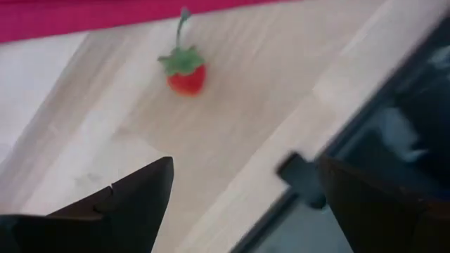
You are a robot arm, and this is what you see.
Euclidean distance, fingertips → the small red toy strawberry located at column 183, row 63?
7.7 cm
Euclidean distance, fingertips → the red cloth located at column 35, row 18?
15.0 cm
